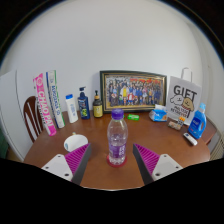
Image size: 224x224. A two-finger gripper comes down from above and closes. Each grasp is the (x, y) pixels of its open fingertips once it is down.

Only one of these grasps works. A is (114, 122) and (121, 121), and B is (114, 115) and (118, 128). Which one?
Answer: B

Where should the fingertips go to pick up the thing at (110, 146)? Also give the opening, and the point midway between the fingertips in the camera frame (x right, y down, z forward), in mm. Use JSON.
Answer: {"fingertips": [[108, 122], [127, 121]], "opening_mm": 49, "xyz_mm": [15, 27, 223]}

